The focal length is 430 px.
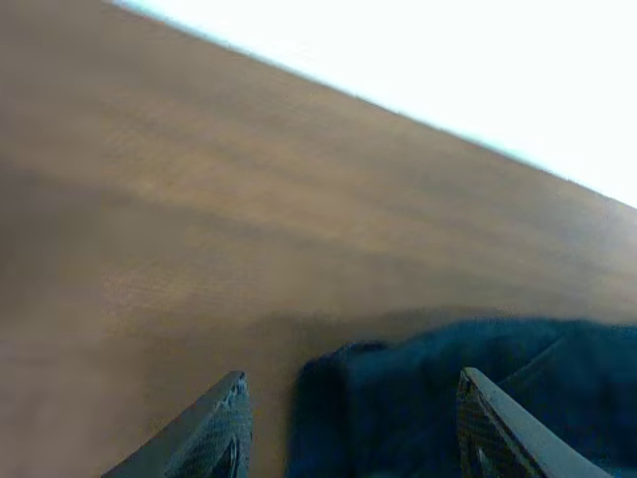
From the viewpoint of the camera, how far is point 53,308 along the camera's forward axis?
193mm

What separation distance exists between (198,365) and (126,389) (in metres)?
0.03

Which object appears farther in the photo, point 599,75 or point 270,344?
point 599,75

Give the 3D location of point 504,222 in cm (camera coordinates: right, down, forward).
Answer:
(15.7, -1.4, 35.1)

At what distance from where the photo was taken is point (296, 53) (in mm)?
328

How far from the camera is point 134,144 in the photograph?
249 millimetres

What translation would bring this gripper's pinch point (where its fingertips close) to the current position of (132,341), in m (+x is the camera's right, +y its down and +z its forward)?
(-0.090, 0.012, 0.104)

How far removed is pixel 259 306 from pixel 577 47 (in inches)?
12.09

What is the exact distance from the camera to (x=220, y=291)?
22.6 centimetres

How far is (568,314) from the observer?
12.84 inches

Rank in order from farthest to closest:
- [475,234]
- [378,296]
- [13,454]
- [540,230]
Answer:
1. [540,230]
2. [475,234]
3. [378,296]
4. [13,454]

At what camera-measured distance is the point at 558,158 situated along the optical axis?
1.374 ft

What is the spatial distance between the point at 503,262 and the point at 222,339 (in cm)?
22.3

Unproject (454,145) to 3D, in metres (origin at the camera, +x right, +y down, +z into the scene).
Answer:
(0.121, -0.083, 0.375)

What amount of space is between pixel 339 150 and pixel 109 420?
21.4 centimetres

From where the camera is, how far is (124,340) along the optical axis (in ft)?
0.65

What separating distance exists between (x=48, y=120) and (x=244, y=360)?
162 millimetres

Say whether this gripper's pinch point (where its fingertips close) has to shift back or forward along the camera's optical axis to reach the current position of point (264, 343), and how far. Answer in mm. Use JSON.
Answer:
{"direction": "forward", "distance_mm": 126}

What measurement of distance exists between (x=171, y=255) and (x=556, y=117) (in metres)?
0.35

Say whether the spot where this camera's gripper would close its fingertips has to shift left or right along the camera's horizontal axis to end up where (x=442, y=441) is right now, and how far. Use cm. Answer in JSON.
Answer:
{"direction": "right", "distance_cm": 5.6}

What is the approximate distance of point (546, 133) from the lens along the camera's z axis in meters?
0.39

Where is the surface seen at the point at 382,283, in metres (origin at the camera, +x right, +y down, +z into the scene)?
(0.041, 0.028, 0.269)

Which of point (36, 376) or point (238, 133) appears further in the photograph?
point (238, 133)

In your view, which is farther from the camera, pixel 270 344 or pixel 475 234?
pixel 475 234

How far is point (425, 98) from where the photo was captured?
36.0cm

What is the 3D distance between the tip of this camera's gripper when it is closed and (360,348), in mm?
146

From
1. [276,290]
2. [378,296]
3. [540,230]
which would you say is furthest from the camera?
[540,230]
